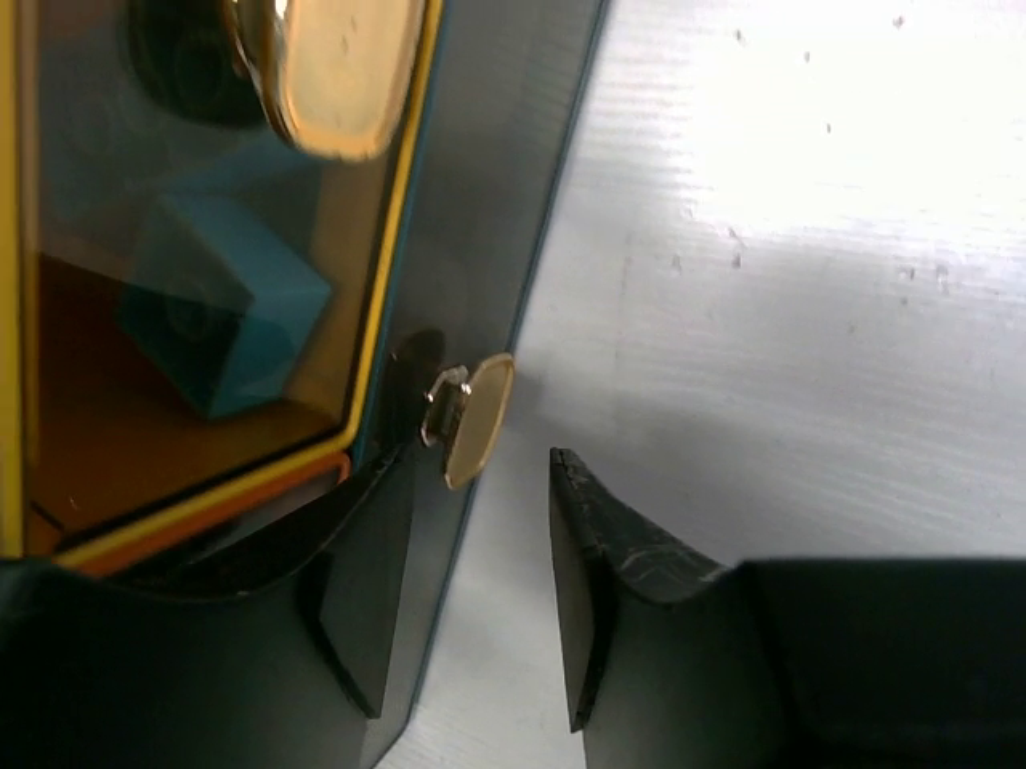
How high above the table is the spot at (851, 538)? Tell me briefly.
It's 0.0 inches up.

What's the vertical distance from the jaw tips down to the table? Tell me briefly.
The tips are 2.7 inches up.

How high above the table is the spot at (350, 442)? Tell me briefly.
It's 3.3 inches up.

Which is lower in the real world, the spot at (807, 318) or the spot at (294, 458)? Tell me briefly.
It's the spot at (807, 318).

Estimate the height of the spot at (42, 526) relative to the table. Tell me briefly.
It's 5.9 inches up.

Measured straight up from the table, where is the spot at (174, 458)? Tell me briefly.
Its height is 4.9 inches.

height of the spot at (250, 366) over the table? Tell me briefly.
Its height is 4.1 inches.

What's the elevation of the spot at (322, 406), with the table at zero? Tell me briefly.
Its height is 3.5 inches.

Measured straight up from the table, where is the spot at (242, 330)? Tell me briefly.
It's 4.3 inches up.

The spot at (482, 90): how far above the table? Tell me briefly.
Its height is 2.3 inches.

